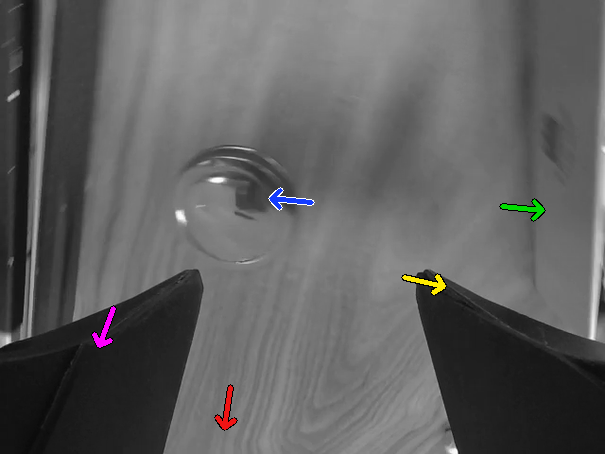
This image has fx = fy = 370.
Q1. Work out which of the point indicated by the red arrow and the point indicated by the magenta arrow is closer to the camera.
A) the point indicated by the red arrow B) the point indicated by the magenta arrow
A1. B) the point indicated by the magenta arrow

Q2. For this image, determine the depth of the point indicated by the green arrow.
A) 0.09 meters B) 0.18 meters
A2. B) 0.18 meters

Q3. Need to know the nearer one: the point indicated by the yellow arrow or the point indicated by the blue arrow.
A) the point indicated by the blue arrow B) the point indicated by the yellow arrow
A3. B) the point indicated by the yellow arrow

